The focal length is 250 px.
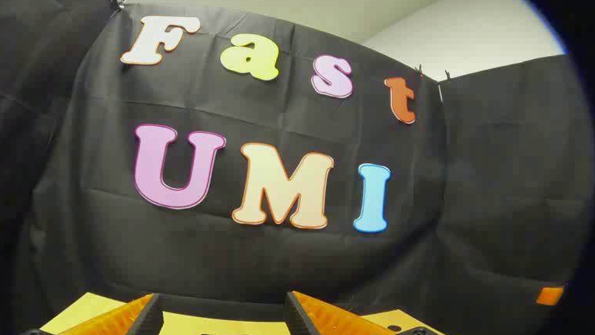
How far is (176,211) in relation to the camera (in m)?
0.662

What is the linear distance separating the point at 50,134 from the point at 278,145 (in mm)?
797

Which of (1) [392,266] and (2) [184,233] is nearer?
(2) [184,233]

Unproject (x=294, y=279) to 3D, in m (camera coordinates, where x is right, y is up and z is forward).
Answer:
(0.011, -0.427, 0.763)

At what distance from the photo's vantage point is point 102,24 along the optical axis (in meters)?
0.618

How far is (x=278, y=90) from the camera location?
0.832m

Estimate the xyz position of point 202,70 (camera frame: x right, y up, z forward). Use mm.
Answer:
(-314, 398, 762)

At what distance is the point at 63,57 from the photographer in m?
0.456

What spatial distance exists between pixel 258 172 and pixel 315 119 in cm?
29.2

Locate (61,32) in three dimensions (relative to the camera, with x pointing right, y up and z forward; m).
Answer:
(-0.691, 0.533, 0.389)

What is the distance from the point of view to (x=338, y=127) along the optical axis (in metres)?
0.871

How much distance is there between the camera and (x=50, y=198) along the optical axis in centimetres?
48.8

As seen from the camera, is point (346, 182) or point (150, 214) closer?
point (150, 214)

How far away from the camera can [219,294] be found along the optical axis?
0.676 metres

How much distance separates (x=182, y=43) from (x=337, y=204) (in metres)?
0.878

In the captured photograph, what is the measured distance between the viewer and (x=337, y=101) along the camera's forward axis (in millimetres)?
880

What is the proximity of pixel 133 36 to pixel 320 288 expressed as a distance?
1.332 m

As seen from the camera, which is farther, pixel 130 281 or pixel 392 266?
pixel 392 266

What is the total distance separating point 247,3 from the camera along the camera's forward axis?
878 mm

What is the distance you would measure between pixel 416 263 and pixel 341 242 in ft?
1.475

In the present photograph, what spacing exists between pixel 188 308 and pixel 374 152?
905mm
